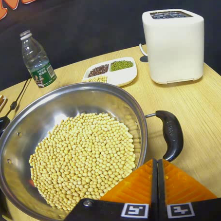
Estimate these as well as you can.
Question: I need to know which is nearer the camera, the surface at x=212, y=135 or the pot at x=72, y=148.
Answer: the surface at x=212, y=135

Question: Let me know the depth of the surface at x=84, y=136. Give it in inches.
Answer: 10.0 in

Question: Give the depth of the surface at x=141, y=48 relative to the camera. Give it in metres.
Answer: 0.479 m

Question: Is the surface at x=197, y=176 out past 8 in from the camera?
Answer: no

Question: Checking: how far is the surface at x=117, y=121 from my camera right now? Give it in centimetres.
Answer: 25.1 cm

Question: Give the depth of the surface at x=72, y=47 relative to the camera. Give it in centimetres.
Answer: 57.9 cm

